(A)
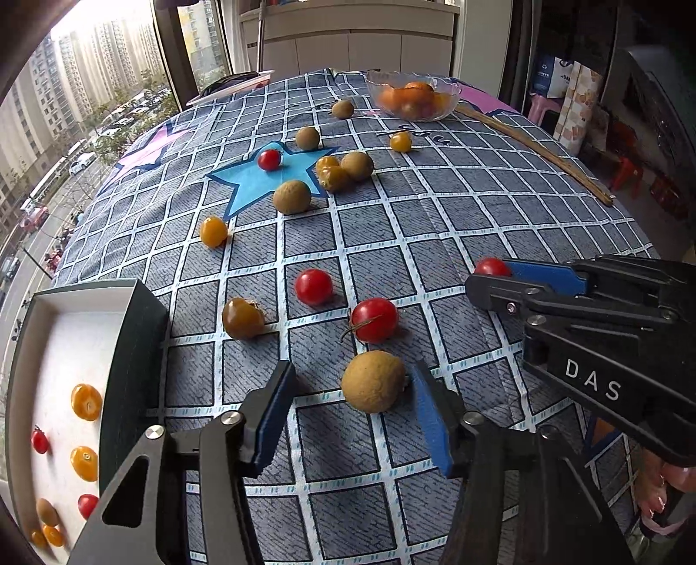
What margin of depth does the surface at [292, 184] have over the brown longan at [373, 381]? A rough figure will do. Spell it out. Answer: Seven centimetres.
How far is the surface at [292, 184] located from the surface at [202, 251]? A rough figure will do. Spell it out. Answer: Eight centimetres.
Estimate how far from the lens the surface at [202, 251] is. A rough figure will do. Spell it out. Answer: Seventeen centimetres.
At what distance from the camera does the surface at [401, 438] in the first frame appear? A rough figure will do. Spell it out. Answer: Eleven centimetres.
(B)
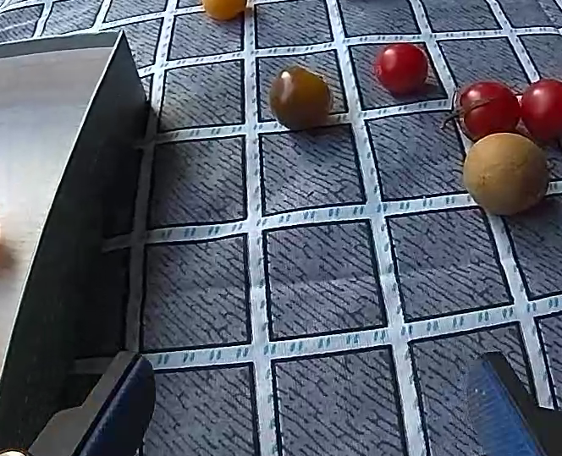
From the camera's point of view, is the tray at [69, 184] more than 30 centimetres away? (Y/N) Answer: N.
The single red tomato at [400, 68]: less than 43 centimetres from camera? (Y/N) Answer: Y.
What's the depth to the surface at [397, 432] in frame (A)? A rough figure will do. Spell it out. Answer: Eleven centimetres.
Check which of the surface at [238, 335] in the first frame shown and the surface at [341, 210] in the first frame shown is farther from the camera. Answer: The surface at [341, 210] in the first frame shown.
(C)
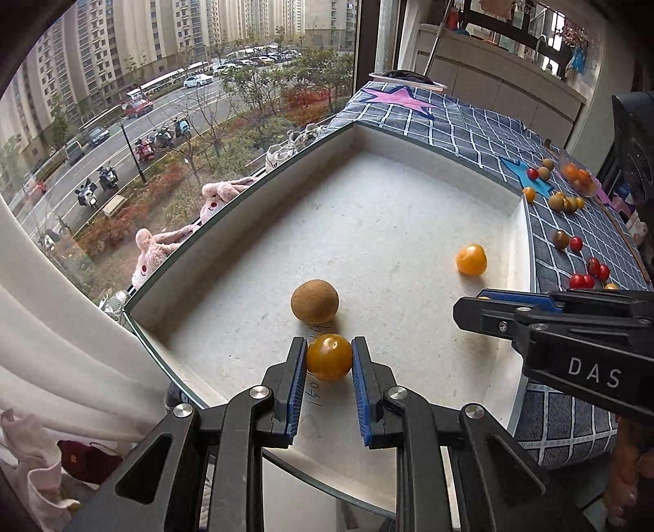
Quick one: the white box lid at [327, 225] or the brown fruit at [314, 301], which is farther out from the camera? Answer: The white box lid.
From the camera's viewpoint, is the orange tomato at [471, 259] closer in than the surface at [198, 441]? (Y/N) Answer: N.
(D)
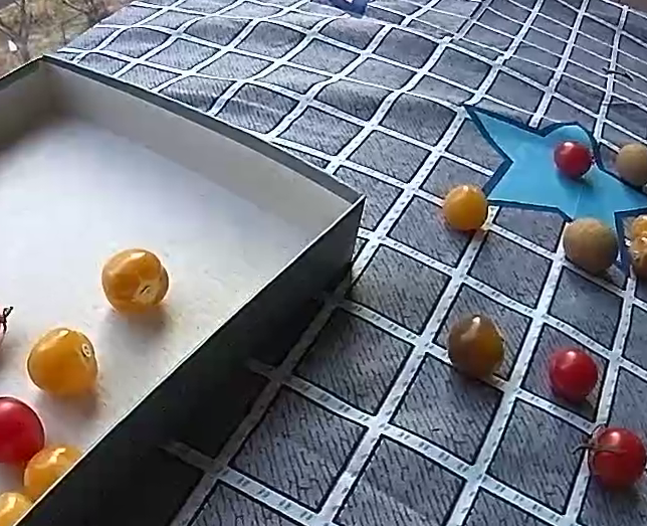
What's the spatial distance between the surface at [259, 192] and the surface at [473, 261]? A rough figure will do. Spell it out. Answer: Ten centimetres.
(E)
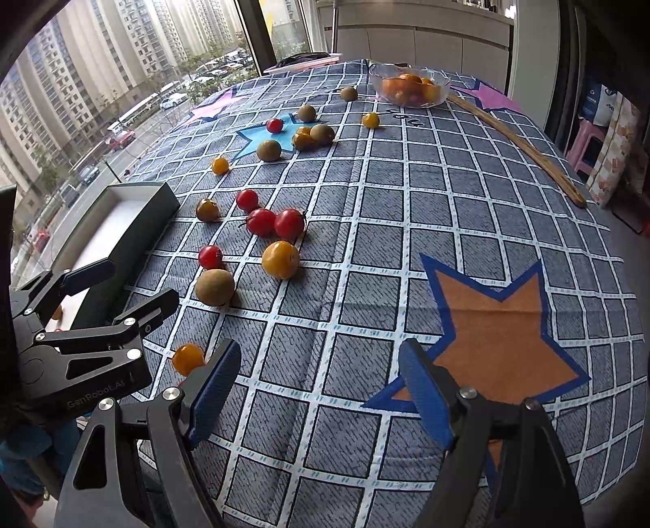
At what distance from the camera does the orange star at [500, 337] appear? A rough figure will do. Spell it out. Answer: Twelve centimetres.
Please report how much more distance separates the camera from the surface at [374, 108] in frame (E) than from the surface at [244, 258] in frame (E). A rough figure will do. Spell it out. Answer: Eleven centimetres.
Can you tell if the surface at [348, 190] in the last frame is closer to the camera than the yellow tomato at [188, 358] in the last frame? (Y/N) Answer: N.
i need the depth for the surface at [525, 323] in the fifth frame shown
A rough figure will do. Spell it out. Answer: Twelve centimetres.
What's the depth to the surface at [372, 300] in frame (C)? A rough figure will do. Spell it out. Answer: Fifteen centimetres.
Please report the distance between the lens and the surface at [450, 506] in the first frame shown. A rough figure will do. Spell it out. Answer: Nine centimetres.
